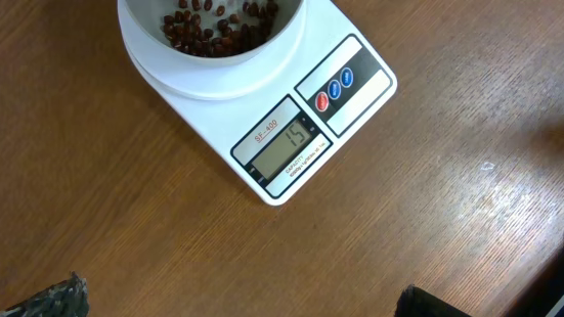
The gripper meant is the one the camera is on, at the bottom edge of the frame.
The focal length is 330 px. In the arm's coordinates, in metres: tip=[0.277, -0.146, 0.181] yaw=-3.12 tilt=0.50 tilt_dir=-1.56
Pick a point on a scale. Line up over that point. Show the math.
Scale: pixel (277, 107)
Where the gripper would land: (242, 233)
Offset right in the picture ≈ 0.027 m
Offset up in the picture ≈ 0.103 m
Picture right, in the arm's axes = (cos(yaw), sin(yaw)) = (cos(-3.12), sin(-3.12)) = (-1.000, -0.022)
Picture up, in the arm's axes = (-sin(yaw), cos(yaw)) = (0.022, -1.000)
Move = offset right · picture right + offset up · picture up = 0.027 · (-1.000, -0.022) + 0.103 · (0.022, -1.000) = (-0.025, -0.104) m
New position = tip + move = (0.277, -0.146) + (-0.025, -0.104) = (0.252, -0.250) m
Distance to move = √((-0.025)² + (-0.104)²) = 0.107 m
Lined up to begin with (within 0.02 m)? 0.107 ≥ 0.02, so no
